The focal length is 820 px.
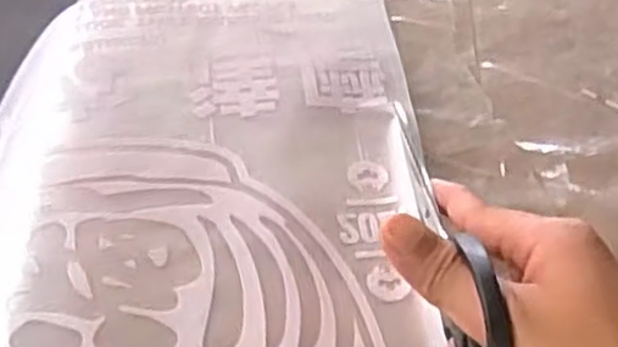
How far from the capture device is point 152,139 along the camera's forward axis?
399mm

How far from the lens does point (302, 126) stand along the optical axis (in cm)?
41.2

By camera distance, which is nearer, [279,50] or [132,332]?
[132,332]

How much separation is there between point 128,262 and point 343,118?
130mm

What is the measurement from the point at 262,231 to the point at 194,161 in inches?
2.00

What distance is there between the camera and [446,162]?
0.40m

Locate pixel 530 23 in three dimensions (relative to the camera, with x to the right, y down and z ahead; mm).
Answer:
(131, -89, 482)

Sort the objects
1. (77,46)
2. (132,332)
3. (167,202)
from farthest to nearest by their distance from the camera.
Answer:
1. (77,46)
2. (167,202)
3. (132,332)

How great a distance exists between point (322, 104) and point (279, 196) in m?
0.06

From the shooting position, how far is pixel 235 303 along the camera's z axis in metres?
0.35

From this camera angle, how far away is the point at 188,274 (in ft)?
1.17

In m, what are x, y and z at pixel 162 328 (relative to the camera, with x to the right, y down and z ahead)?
(-0.060, 0.064, 0.341)

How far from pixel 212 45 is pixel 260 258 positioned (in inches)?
5.21

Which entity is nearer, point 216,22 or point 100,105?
point 100,105

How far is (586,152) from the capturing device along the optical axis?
411 mm

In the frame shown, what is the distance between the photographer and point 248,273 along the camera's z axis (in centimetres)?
35.9

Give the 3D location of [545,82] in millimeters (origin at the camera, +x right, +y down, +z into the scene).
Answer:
(131, -51, 451)

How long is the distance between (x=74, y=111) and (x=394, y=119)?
0.16 meters

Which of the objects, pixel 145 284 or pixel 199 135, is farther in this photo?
pixel 199 135

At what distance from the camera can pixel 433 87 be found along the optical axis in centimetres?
43.7

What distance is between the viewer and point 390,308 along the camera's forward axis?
35.5cm

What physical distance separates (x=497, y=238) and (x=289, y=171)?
0.12 meters

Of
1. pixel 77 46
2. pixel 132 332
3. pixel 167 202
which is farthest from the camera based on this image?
pixel 77 46
